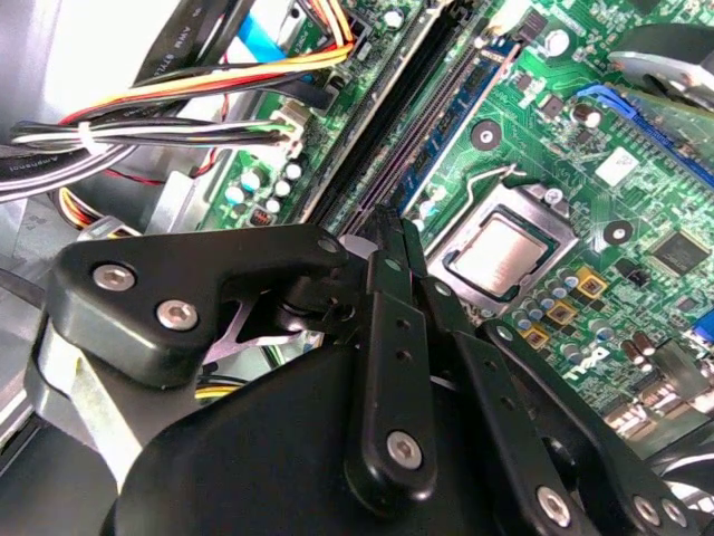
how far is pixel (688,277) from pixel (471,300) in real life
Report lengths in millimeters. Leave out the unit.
100
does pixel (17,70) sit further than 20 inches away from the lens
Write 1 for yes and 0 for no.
0
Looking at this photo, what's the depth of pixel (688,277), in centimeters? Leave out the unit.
20.1
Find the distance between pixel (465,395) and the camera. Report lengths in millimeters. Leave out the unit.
90
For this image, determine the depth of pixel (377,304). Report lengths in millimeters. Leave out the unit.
99
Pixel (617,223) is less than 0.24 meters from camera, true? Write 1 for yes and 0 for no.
1
